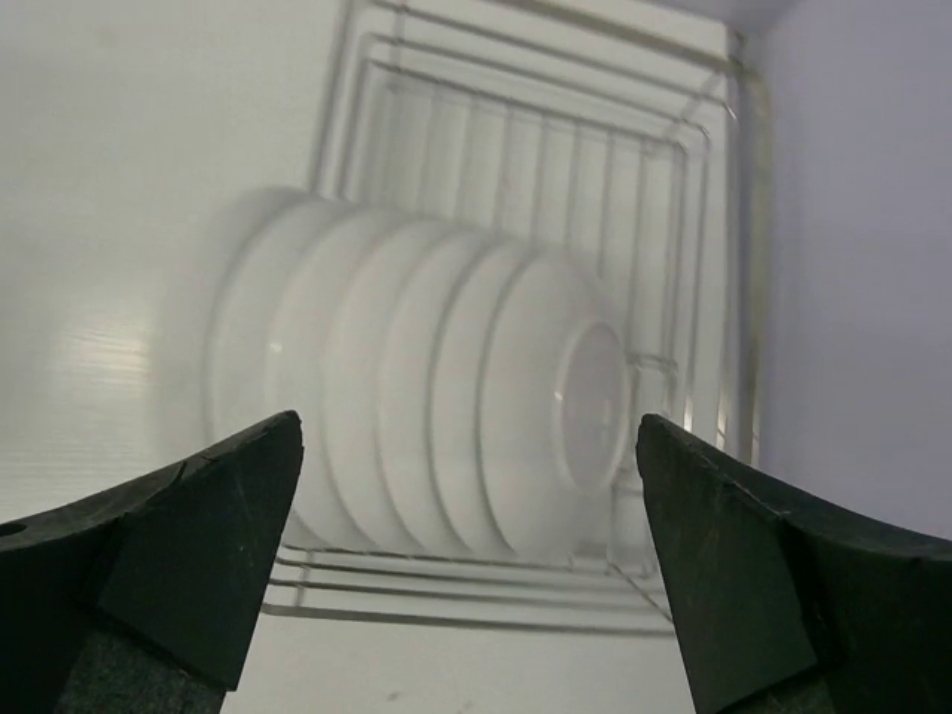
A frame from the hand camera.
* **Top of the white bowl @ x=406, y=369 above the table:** 15.9 centimetres.
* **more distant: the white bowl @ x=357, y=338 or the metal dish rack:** The metal dish rack.
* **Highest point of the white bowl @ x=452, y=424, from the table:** 15.6 centimetres.
